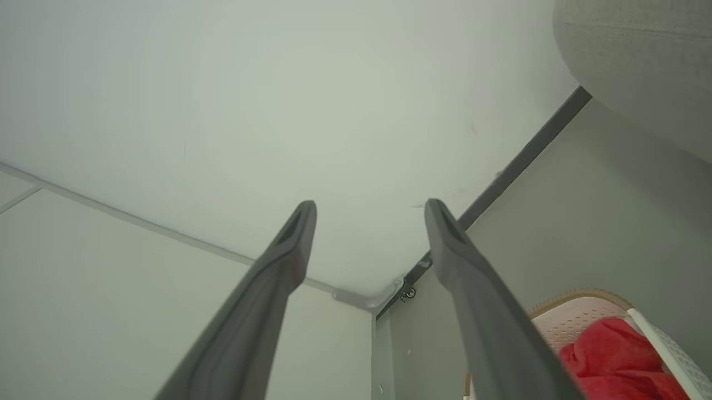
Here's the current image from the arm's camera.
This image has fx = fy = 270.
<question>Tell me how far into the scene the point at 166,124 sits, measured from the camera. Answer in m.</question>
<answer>About 0.749 m.</answer>
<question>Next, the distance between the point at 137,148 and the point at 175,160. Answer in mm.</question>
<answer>Just about 109 mm.</answer>
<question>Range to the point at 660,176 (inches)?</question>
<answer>Roughly 18.6 in from the viewpoint.</answer>
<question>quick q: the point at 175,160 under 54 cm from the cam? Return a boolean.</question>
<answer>False</answer>
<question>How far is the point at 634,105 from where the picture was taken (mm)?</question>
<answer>Maybe 324 mm.</answer>
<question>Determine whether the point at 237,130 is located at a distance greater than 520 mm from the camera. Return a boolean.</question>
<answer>True</answer>
